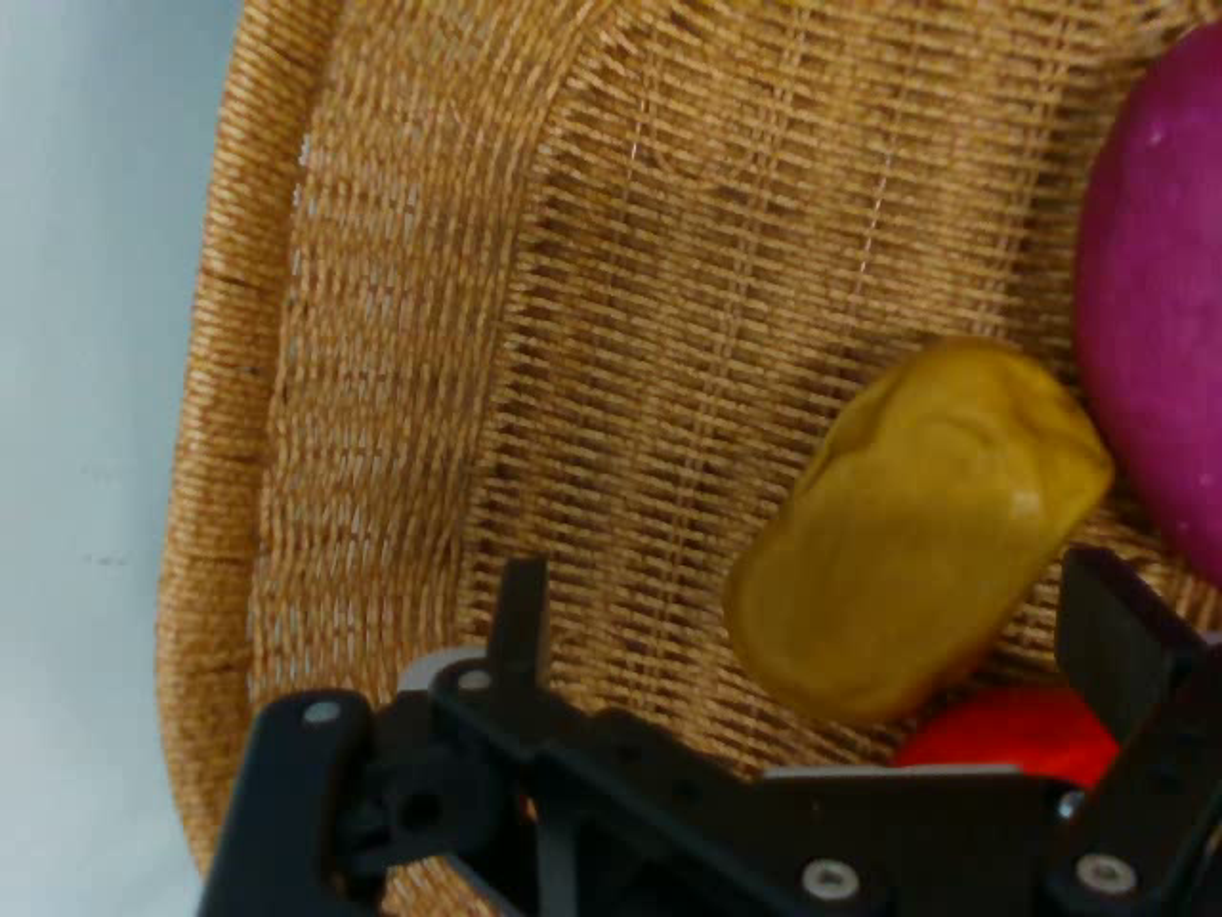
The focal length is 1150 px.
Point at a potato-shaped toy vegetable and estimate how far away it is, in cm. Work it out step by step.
Location: (951, 478)
Edges: (788, 702), (1038, 364)
Apparent size = √((1038 − 788)² + (702 − 364)²) = 420 px
True size ≈ 8.8 cm
Distance = focal length × true size / apparent size = 1150 × 8.8 / 420 = 24.1 cm
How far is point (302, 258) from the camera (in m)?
0.274
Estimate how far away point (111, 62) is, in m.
0.467
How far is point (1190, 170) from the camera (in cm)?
21.6
